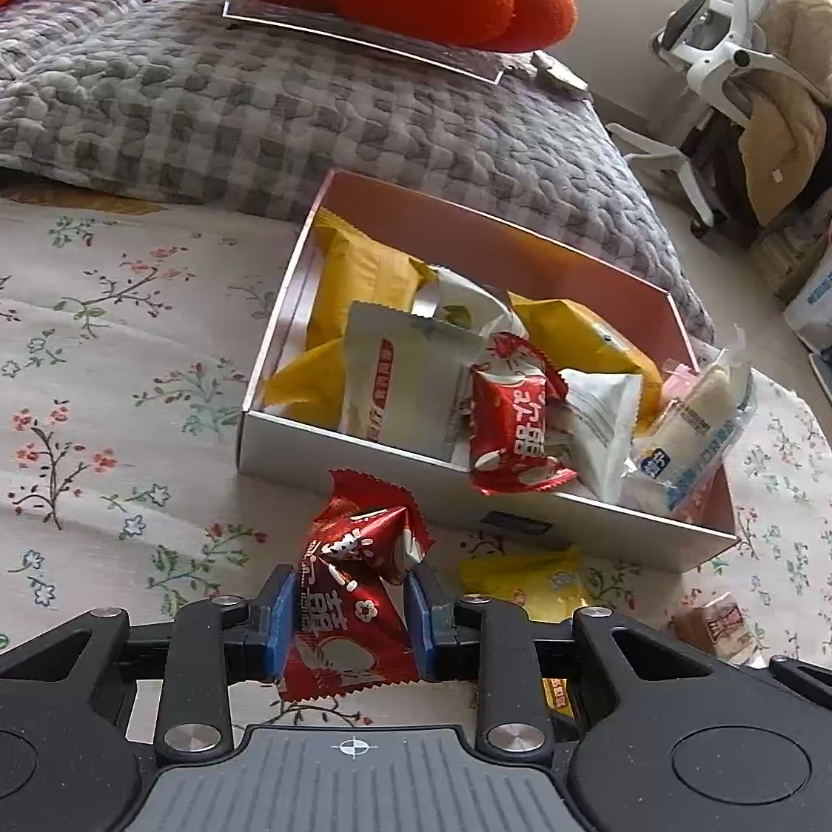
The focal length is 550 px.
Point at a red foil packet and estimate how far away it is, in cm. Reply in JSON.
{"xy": [368, 534], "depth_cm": 13.8}
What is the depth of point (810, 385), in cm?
118.2
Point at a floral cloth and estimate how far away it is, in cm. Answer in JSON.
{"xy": [27, 461], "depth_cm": 20.7}
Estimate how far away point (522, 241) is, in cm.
32.7
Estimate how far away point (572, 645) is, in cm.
8.9
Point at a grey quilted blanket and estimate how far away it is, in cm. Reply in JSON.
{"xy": [171, 104], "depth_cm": 28.7}
